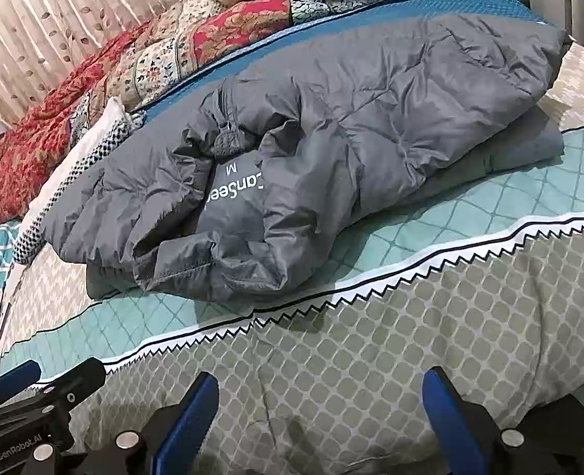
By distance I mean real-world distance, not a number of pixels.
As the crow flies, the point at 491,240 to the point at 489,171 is 57 millimetres.
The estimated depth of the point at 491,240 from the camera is 167 millimetres.
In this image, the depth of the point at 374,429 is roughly 145 millimetres.
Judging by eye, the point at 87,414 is 236 millimetres from the camera.
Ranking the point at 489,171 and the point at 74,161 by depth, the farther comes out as the point at 74,161.
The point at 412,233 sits 195 millimetres from the camera.
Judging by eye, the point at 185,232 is 211 millimetres from the camera.
